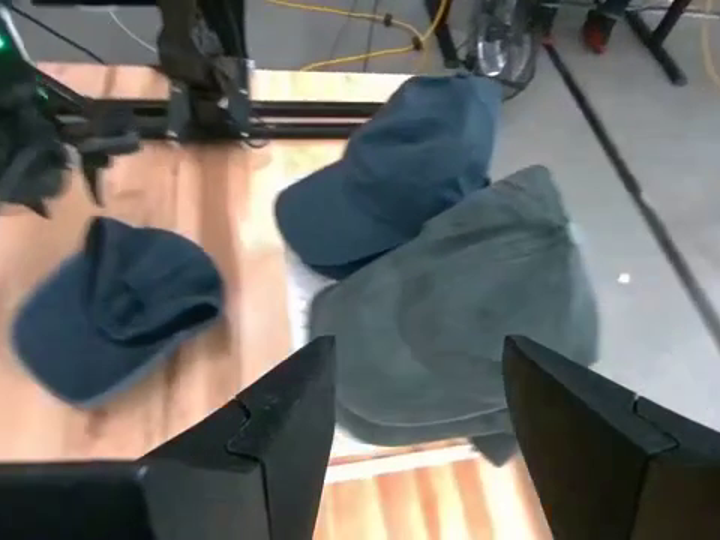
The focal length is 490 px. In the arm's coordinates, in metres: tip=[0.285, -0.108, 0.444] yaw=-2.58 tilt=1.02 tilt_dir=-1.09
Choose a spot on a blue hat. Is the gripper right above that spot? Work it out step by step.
Blue hat: at (357, 209)
Where the gripper would land: below the picture
Gap right in the picture ≈ -0.002 m
Gap up in the picture ≈ 0.275 m
Picture right, in the arm's axes = (cos(yaw), sin(yaw)) = (cos(-2.58), sin(-2.58)) = (-0.846, -0.533)
Picture up, in the arm's axes = (-sin(yaw), cos(yaw)) = (0.533, -0.846)
Move = gap right × picture right + gap up × picture up = -0.002 × (-0.846, -0.533) + 0.275 × (0.533, -0.846) = (0.148, -0.232) m
Target = tip + move = (0.285, -0.108) + (0.148, -0.232) = (0.433, -0.340) m
Distance to move = √(0.148² + (-0.232)²) = 0.275 m
Lined up (within 0.02 m)? 0.275 ≥ 0.02, so no
